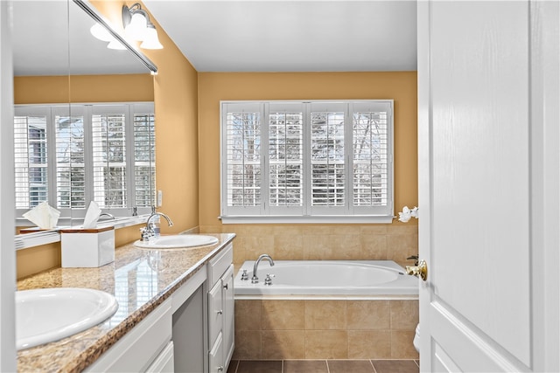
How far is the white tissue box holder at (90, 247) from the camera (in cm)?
163.1
